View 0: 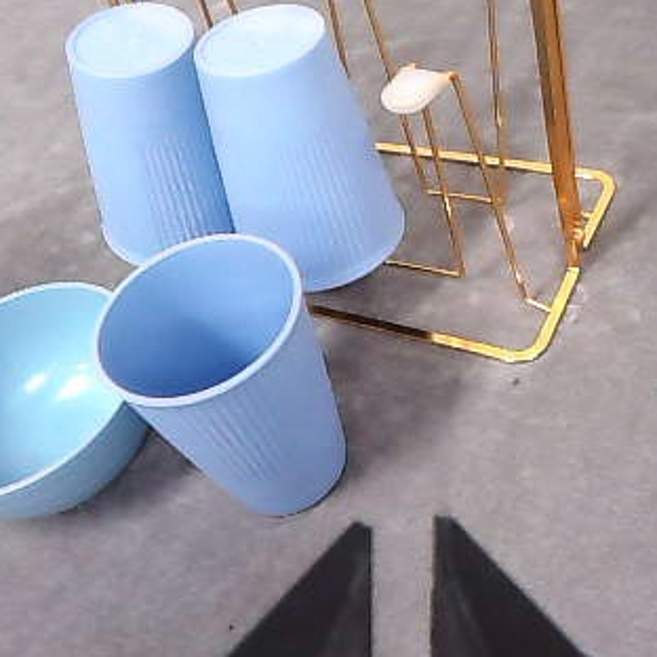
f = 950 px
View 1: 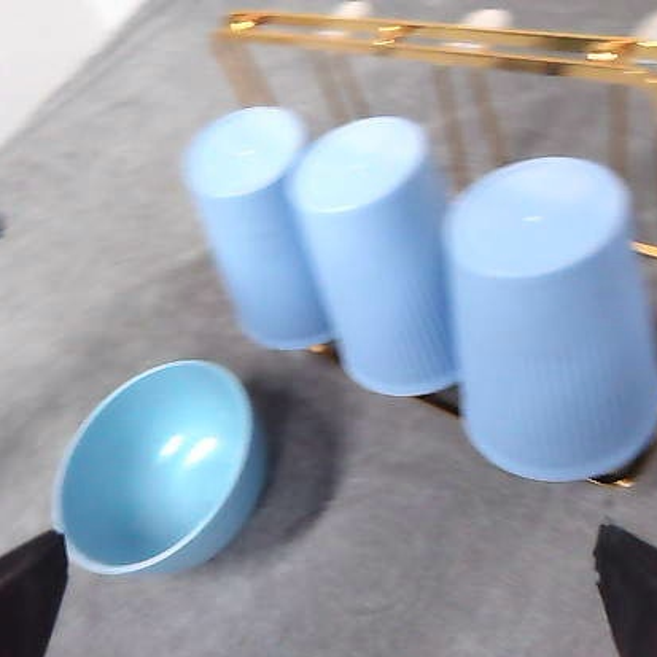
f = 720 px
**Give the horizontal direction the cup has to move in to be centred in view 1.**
Left.

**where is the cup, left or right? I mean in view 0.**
Left.

